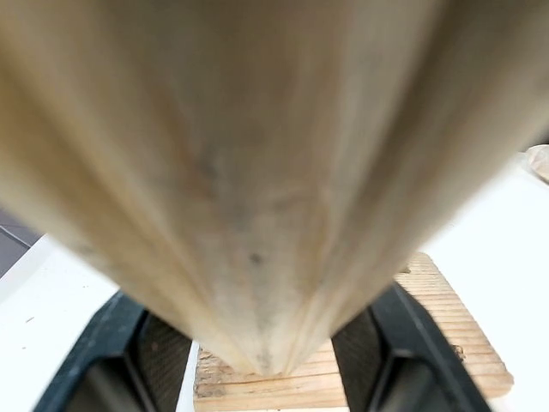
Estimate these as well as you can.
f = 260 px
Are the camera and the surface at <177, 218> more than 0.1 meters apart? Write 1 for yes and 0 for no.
0
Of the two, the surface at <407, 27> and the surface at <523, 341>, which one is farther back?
surface at <523, 341>
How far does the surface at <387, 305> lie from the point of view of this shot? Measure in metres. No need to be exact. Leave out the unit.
0.06
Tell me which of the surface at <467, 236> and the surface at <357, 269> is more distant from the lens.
surface at <467, 236>
